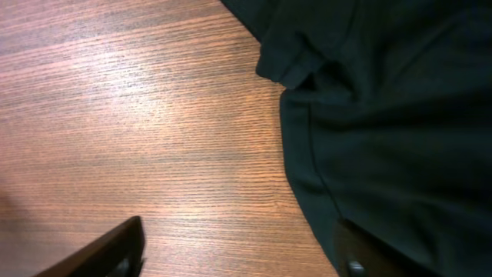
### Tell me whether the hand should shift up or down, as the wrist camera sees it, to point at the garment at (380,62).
up

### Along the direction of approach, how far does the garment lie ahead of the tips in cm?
6.9

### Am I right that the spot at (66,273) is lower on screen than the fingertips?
yes

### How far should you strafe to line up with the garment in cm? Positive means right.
+7.4

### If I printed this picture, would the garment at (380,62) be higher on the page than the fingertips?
yes

